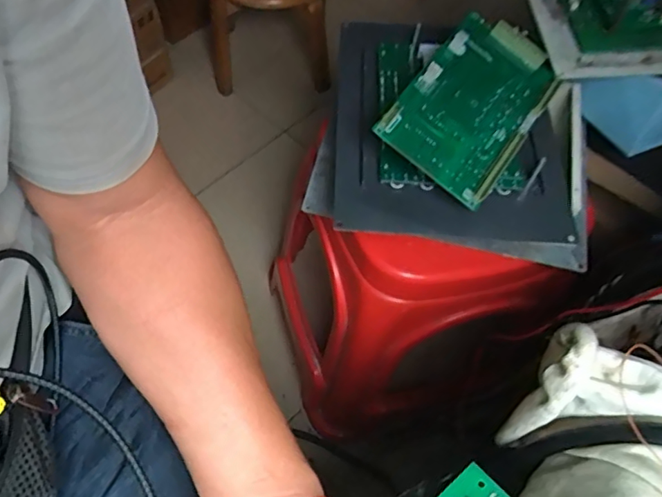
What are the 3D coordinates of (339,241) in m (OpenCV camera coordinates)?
(0.007, -0.007, 0.647)

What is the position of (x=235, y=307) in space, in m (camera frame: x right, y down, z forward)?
(-0.059, 0.036, 0.324)

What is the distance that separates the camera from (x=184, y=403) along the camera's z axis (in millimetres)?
307

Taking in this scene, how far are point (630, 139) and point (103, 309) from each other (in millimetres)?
626

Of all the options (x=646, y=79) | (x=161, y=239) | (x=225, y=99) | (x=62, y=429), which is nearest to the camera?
(x=161, y=239)

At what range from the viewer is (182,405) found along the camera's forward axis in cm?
30.7

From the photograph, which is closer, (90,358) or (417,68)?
(90,358)

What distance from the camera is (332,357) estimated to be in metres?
0.807

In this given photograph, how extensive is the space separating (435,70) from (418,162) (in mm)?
95

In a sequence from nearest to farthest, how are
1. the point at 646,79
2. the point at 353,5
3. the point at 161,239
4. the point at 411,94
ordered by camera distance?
1. the point at 161,239
2. the point at 411,94
3. the point at 646,79
4. the point at 353,5

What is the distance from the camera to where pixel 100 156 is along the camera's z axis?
9.70 inches

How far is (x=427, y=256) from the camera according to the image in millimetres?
601

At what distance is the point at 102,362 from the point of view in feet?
1.189

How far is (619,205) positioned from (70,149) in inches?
26.76

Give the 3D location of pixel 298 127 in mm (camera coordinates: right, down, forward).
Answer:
(-78, -273, 1234)

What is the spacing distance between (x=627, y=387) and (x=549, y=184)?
0.945 ft

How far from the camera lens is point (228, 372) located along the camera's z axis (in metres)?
0.311

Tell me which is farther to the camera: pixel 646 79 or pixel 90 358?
pixel 646 79

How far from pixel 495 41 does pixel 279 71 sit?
0.837 metres

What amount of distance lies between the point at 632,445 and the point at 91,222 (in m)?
0.320

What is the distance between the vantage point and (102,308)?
0.309 metres

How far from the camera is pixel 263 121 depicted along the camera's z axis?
1.260m

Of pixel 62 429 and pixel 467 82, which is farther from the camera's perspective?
pixel 467 82
